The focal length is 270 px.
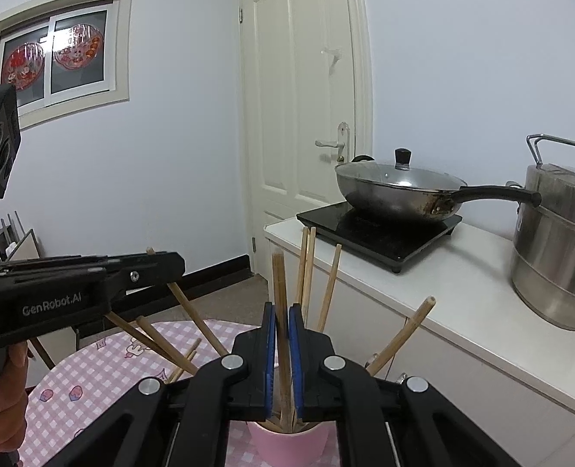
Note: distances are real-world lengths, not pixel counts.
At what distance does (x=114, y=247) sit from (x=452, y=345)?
162.6cm

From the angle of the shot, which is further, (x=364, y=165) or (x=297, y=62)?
(x=297, y=62)

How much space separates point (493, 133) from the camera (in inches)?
20.52

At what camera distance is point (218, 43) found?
1300 millimetres

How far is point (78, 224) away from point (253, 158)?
3.636 feet

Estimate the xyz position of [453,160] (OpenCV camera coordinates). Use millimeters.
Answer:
(482, -217, 651)

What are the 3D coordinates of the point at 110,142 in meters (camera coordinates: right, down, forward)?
(-0.957, -0.509, 1.163)

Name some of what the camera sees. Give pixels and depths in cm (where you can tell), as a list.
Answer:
- wok [399,193]: 45.4 cm
- pink cup [289,444]: 16.5 cm
- checked desk [63,390]
- chopstick [279,308]: 11.5 cm

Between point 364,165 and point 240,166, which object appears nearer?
point 364,165

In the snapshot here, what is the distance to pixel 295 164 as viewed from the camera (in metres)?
1.245

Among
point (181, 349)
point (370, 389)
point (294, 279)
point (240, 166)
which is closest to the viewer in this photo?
point (370, 389)

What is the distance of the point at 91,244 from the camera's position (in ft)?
4.079

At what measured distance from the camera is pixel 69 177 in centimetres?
107.2

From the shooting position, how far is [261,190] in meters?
1.559

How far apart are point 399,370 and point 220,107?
158.3 centimetres

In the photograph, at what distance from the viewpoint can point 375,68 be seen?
0.755m

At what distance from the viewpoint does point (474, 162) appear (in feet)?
1.961

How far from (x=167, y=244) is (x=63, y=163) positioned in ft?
2.717
